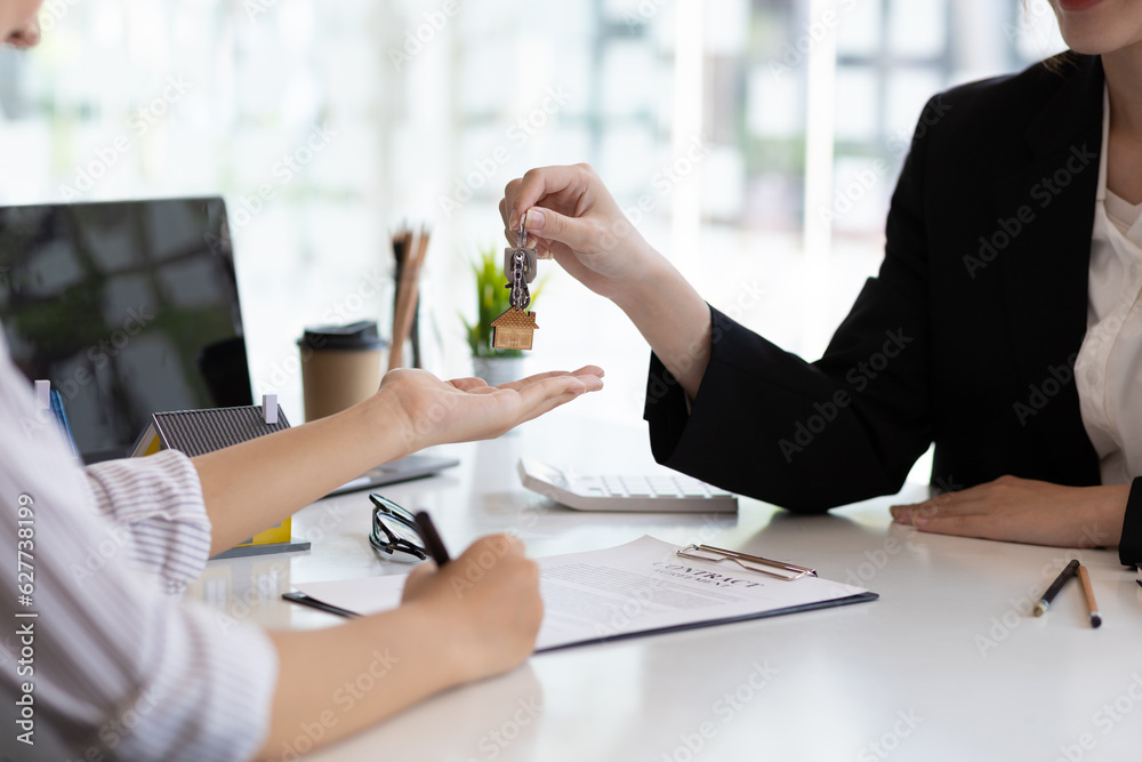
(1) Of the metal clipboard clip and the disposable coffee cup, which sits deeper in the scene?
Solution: The disposable coffee cup
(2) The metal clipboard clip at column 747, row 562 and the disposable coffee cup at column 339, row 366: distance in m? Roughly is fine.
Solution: ~0.5 m
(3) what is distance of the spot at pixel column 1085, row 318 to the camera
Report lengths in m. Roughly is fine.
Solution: ~1.3 m
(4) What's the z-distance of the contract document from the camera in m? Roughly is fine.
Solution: ~1.1 m
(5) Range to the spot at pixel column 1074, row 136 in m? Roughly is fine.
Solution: ~1.4 m
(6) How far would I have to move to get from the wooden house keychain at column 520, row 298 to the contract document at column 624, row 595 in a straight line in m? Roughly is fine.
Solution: ~0.3 m
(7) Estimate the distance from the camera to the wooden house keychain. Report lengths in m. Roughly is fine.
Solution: ~1.3 m
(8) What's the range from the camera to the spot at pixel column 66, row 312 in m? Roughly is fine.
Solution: ~1.4 m
